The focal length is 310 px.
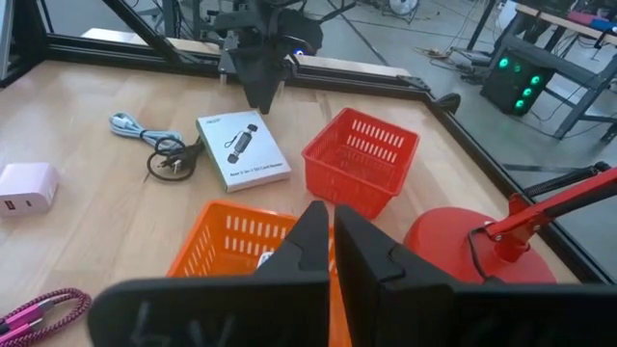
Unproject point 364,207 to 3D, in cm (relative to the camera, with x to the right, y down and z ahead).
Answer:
(6.6, 3.9, 36.2)

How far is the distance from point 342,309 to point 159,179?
0.810 feet

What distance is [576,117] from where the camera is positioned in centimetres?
278.9

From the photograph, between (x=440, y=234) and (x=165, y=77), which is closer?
(x=440, y=234)

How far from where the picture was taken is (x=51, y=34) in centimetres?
54.3

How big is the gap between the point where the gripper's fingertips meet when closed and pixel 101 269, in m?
0.252

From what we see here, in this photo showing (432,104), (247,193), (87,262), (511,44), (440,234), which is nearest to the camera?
(87,262)

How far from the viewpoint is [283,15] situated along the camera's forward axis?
42.1 cm

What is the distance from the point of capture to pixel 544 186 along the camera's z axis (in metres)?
0.287

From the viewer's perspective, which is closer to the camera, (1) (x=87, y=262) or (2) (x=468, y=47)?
(1) (x=87, y=262)

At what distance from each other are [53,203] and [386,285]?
14.37 inches

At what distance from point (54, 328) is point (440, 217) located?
0.363 meters

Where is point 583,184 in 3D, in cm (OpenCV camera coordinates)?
(24.5, 1.0, 27.7)

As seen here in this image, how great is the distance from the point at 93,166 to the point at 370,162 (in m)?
0.356

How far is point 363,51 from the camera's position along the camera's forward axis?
3.543 meters

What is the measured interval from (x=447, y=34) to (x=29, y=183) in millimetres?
5214

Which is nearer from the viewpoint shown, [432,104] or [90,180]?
[90,180]

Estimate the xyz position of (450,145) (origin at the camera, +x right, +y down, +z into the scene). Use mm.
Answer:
(255, -50, 559)

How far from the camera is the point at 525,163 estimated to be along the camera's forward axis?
8.012ft

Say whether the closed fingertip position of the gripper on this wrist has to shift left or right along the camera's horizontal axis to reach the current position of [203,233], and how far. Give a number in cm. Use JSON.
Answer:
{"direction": "left", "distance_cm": 9.7}

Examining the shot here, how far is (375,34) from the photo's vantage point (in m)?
4.487

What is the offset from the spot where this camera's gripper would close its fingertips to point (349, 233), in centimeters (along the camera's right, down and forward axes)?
(0.1, -0.2, -2.6)

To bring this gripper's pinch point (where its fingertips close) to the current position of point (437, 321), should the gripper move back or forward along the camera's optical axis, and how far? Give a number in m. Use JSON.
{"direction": "back", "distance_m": 0.065}

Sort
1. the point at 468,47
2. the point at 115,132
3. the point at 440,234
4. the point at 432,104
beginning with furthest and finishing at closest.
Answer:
the point at 468,47 → the point at 432,104 → the point at 115,132 → the point at 440,234

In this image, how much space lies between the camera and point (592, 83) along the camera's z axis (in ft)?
8.870

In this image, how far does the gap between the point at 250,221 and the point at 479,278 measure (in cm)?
22.6

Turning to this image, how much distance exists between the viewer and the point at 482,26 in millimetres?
4184
